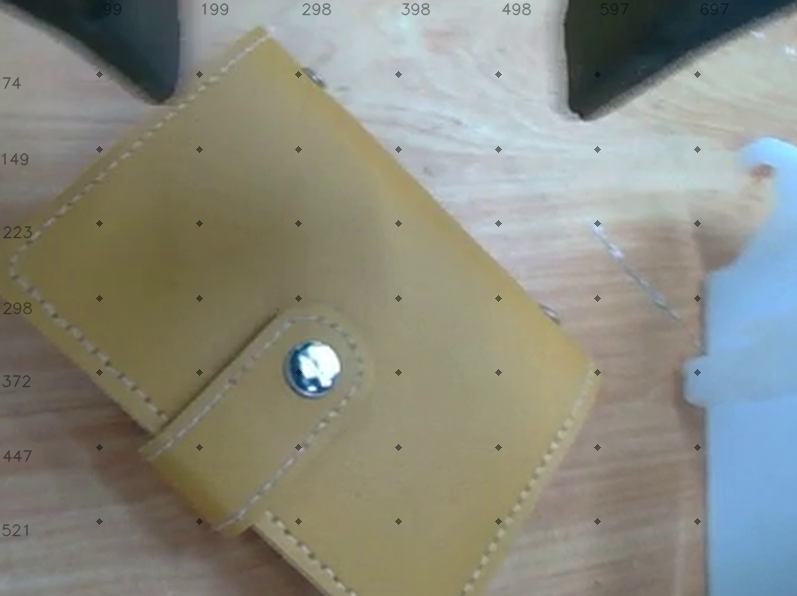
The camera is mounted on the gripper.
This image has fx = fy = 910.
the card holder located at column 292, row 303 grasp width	10.3 centimetres
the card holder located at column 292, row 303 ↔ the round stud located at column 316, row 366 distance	1.2 centimetres
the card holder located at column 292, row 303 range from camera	16.5 centimetres
